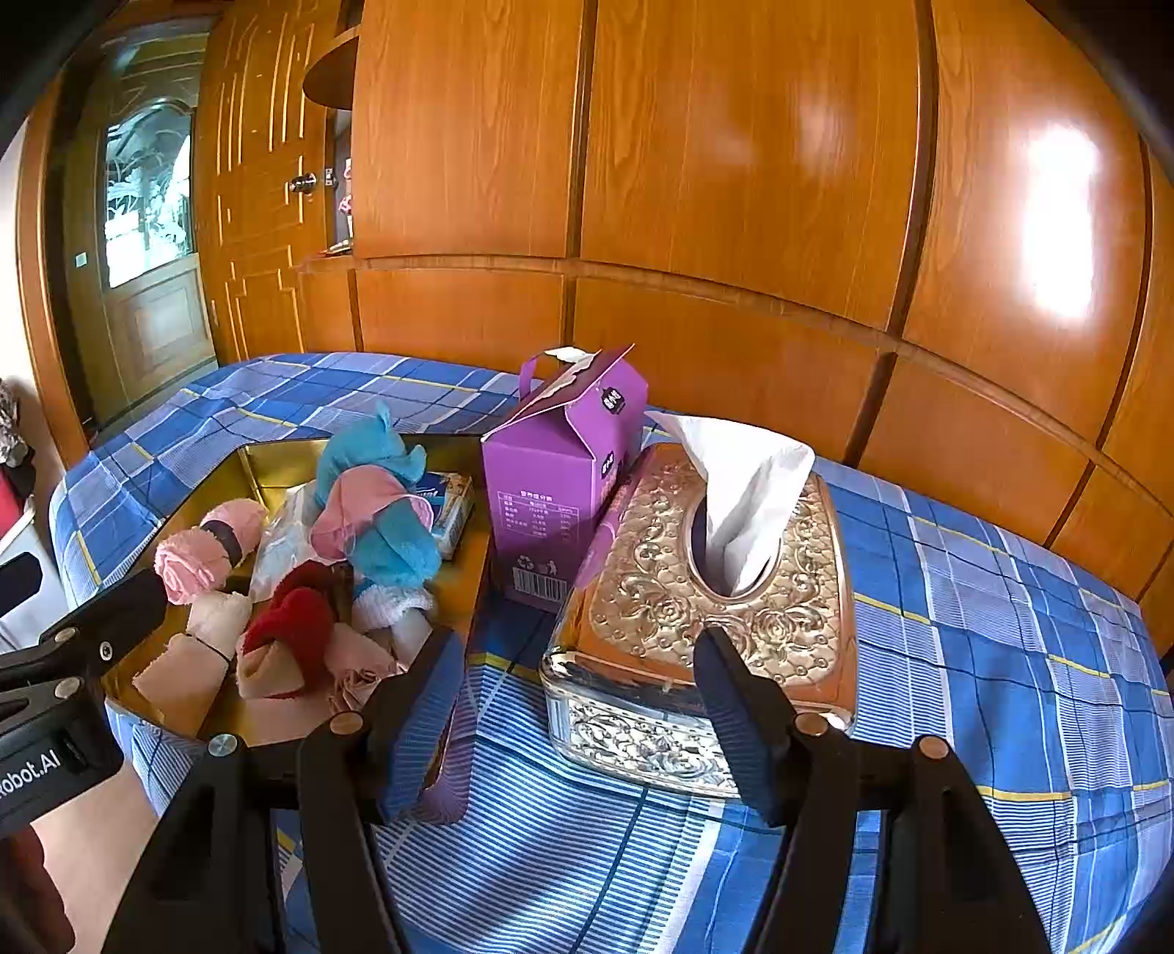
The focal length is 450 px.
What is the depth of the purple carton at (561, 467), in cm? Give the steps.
True size ≈ 6.6 cm
Edges: (490, 432), (613, 493)
Apparent size = sqrt((613 - 490)^2 + (493 - 432)^2) = 137 px
Distance = focal length * true size / apparent size = 450 * 6.6 / 137 = 21.7 cm
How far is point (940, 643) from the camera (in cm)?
26.2
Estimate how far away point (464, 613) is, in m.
0.271
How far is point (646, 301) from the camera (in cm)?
47.4
